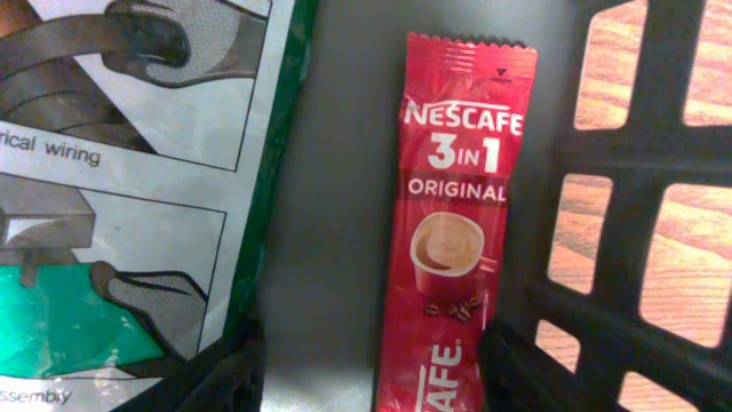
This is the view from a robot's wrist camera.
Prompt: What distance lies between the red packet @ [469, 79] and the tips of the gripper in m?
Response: Approx. 0.067 meters

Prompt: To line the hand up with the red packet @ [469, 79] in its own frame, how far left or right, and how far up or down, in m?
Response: 0.022 meters right / 0.062 meters up

